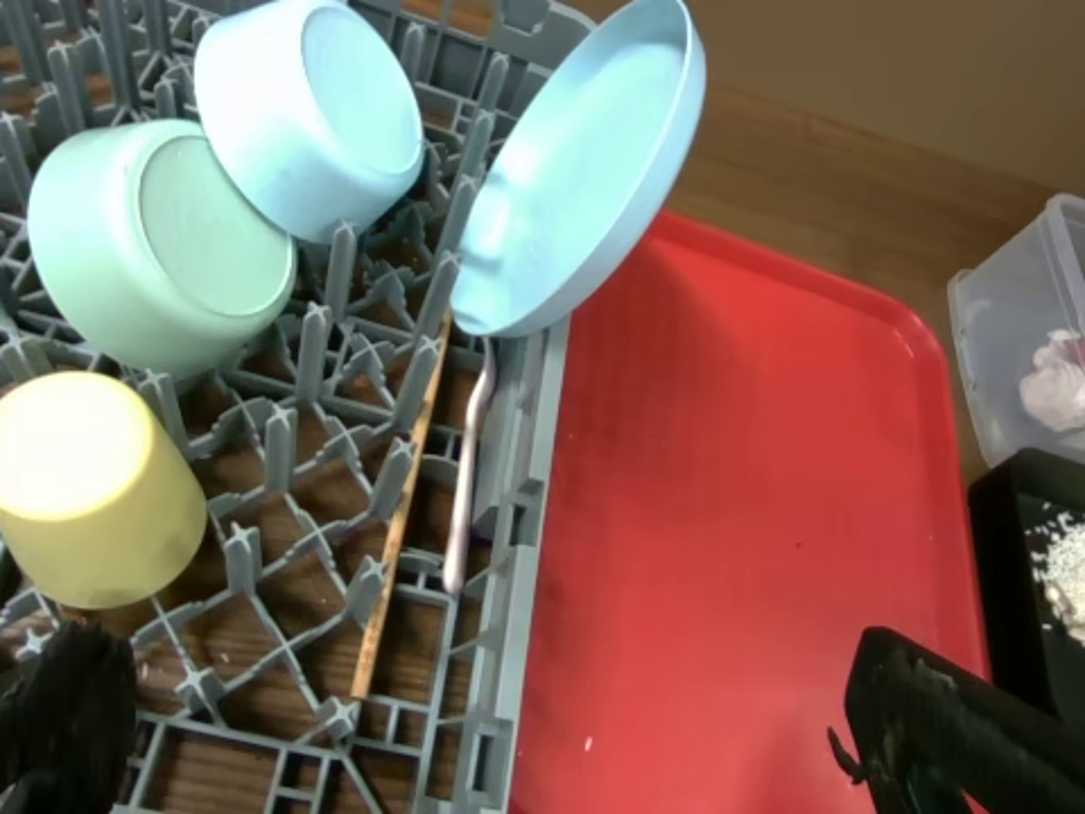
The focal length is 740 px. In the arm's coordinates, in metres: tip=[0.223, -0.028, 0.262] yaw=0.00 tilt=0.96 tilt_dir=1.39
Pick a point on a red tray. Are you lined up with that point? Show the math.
Red tray: pixel (758, 516)
Where the gripper would land if lowered vertically: (334, 749)
Gap right in the image ≈ 0.241 m
Gap up in the image ≈ 0.135 m
Image right, in the arm's axes = (cos(yaw), sin(yaw)) = (cos(0.00), sin(0.00)) = (1.000, 0.000)
Image up, in the arm's axes = (-sin(yaw), cos(yaw)) = (0.000, 1.000)
Move = gap right × image right + gap up × image up = 0.241 × (1.000, 0.000) + 0.135 × (0.000, 1.000) = (0.241, 0.135) m
Goal = tip + move = (0.223, -0.028) + (0.241, 0.135) = (0.464, 0.107) m
Length of the move = √(0.241² + 0.135²) = 0.276 m
Lined up (within 0.02 m)? 0.276 ≥ 0.02, so no
